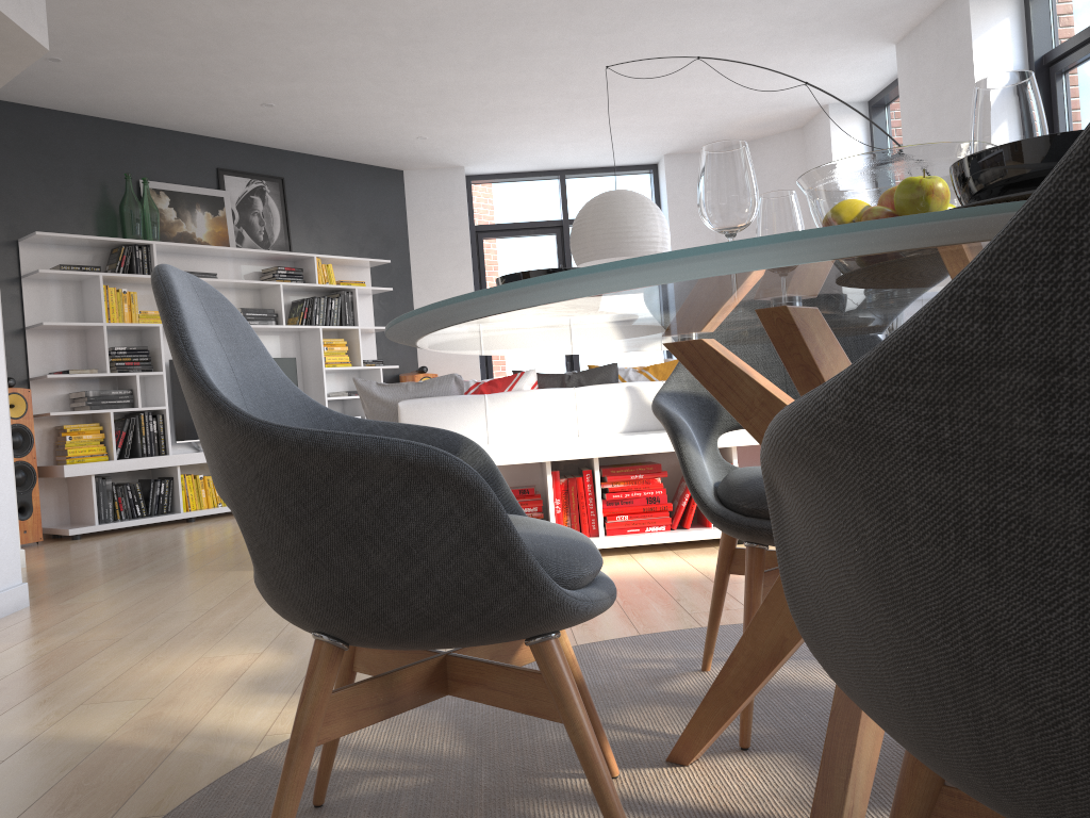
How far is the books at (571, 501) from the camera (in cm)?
411.2
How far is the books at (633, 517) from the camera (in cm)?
410.3
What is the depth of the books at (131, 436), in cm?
679.3
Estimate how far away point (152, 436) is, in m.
6.853
